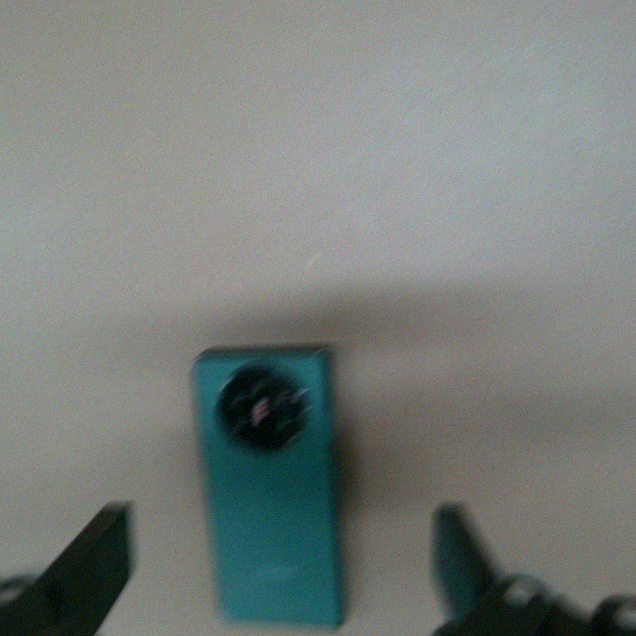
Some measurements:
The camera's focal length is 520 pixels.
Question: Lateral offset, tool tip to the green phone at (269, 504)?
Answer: 14 millimetres left

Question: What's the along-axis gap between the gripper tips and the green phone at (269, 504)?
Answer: 101 millimetres

